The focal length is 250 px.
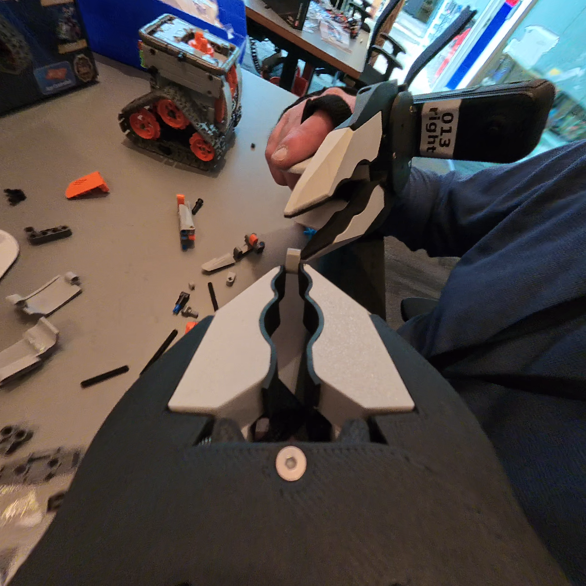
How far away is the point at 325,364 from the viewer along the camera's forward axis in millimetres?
75

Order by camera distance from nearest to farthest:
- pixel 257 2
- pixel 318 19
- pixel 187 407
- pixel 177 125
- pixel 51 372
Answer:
pixel 187 407, pixel 51 372, pixel 177 125, pixel 257 2, pixel 318 19

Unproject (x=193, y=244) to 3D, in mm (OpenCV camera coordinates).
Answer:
(-118, -58, 292)

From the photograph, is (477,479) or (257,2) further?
(257,2)

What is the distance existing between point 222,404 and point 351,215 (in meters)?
0.146

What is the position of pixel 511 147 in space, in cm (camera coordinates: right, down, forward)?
(14.6, -9.7, 16.3)

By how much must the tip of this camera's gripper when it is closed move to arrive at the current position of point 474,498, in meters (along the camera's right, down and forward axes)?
(0.035, 0.055, -0.104)

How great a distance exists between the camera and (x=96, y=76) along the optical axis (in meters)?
0.373

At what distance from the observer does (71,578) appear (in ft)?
0.120

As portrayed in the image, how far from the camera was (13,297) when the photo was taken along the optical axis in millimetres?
187

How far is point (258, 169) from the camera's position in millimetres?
404

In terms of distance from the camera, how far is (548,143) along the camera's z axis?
3.348 m

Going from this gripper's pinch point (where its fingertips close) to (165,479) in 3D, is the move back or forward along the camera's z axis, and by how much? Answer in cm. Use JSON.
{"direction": "back", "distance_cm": 10.5}

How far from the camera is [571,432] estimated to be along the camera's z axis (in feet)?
0.534

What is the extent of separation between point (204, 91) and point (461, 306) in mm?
388

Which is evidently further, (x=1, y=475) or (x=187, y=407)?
(x=1, y=475)

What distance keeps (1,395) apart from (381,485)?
260 millimetres

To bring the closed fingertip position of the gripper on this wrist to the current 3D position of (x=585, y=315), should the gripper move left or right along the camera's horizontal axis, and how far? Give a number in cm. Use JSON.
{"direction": "right", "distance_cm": 21.0}

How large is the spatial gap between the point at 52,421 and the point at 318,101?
0.944 feet

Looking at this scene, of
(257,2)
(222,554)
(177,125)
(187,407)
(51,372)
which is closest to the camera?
(222,554)

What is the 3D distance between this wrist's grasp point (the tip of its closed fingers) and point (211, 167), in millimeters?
294

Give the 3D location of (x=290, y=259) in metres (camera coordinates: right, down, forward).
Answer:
(-0.001, -0.019, 0.138)

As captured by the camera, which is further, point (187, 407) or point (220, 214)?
point (220, 214)

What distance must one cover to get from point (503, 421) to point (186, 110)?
1.488ft

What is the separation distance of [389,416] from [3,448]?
9.56 inches

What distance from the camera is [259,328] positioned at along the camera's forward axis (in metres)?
0.088

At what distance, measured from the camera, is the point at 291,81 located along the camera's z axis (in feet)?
4.778
